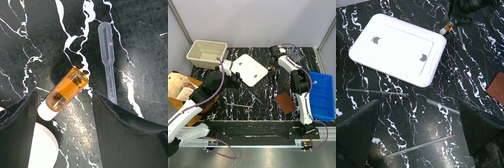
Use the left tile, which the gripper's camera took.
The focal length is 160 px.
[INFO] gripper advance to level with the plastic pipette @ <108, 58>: 1.3 in.
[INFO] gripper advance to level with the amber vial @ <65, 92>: 0.4 in.
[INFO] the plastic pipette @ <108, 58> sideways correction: 1.7 in right.
